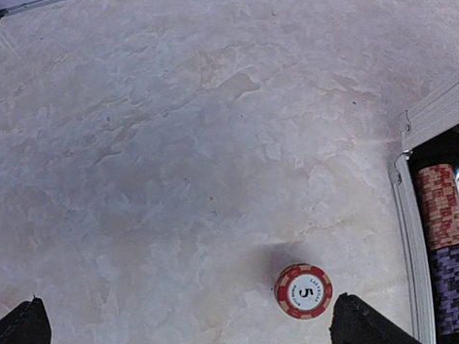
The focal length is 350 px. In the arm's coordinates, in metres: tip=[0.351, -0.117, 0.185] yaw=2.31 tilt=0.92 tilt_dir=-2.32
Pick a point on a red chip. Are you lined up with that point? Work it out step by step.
Red chip: pixel (303, 287)
Where the gripper would land if lowered vertically: (213, 313)
Error right in the image ≈ 0.067 m
Error up in the image ≈ 0.014 m
Image right, in the arm's axes = (cos(yaw), sin(yaw)) = (cos(2.31), sin(2.31)) = (-0.674, 0.739)
Image up, in the arm's axes = (-sin(yaw), cos(yaw)) = (-0.739, -0.674)
Move = error right × image right + error up × image up = 0.067 × (-0.674, 0.739) + 0.014 × (-0.739, -0.674) = (-0.056, 0.040) m
New position = tip + move = (0.351, -0.117) + (-0.056, 0.040) = (0.295, -0.077) m
Length of the move = √((-0.056)² + 0.040²) = 0.069 m
Lined up (within 0.02 m)? 0.069 ≥ 0.02, so no
